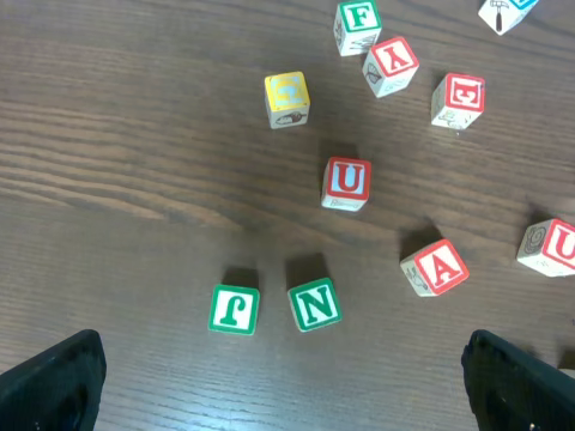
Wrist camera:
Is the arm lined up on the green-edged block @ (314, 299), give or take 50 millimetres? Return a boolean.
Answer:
false
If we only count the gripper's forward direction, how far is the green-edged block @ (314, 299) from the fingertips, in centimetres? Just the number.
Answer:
13.6
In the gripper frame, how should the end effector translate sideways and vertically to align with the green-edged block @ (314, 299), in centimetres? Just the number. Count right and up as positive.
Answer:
2.3, -9.0
